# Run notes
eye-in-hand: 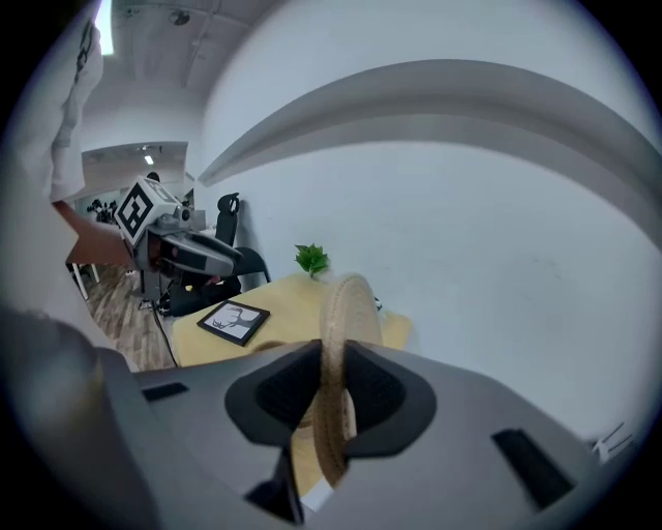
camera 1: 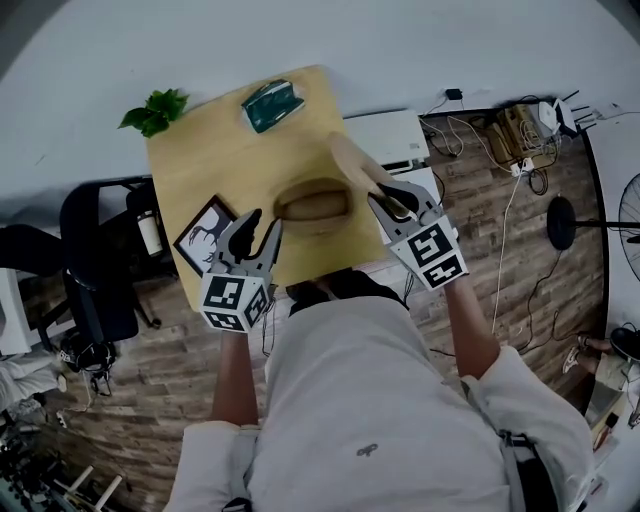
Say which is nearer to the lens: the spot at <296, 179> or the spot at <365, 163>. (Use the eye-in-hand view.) The spot at <365, 163>.
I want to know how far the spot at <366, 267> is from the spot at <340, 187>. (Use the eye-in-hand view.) Roughly 32.9 cm.
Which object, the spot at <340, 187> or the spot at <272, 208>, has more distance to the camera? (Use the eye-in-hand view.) The spot at <272, 208>.
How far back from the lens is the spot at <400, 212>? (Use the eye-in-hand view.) Roughly 47.0 cm.
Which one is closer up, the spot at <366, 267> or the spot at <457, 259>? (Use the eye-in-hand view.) The spot at <457, 259>.
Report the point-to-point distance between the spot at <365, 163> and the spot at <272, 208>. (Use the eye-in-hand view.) Roughly 63.1 cm.
